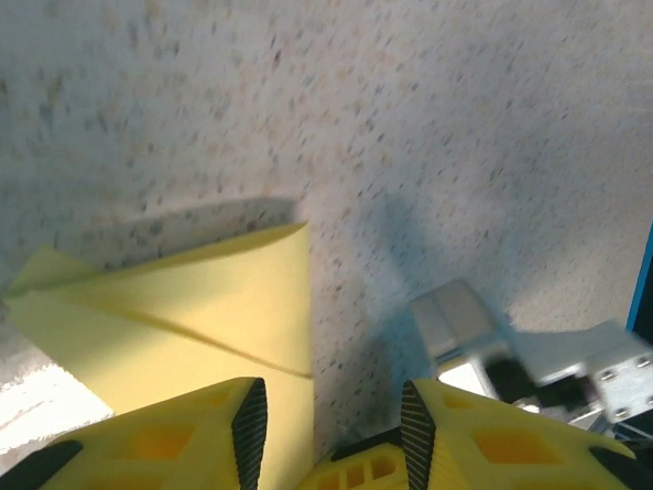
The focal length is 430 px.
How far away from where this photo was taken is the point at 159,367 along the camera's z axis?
0.121 meters

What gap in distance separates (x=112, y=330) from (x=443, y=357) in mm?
93

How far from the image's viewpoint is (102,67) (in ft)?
0.316

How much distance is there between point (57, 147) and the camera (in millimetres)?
94

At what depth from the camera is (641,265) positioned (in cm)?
51.8

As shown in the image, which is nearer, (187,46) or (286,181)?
(187,46)

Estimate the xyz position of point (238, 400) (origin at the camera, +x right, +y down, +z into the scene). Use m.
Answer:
(-0.016, 0.028, 0.076)

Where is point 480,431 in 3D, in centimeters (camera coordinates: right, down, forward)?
(2.5, 3.0, 6.8)

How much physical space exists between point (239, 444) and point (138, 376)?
6.1 centimetres

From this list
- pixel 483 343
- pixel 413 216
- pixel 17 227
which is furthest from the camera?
pixel 413 216

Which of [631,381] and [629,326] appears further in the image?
[629,326]

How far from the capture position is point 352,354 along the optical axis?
18.1 cm

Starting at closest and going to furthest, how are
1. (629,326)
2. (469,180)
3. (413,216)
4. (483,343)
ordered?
(483,343) < (413,216) < (469,180) < (629,326)

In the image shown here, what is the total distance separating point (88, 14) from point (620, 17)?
1.106 ft

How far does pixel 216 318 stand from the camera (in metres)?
0.130

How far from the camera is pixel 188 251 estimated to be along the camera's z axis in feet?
0.397

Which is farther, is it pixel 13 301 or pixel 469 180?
pixel 469 180

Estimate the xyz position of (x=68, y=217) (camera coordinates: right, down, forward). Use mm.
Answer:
(-60, -6, 99)

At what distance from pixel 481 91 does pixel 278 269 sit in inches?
5.21

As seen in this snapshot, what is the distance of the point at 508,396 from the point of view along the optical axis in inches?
4.69

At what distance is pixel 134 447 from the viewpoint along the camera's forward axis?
0.217ft

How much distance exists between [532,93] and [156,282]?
21.7 cm

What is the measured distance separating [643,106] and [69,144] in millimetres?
447
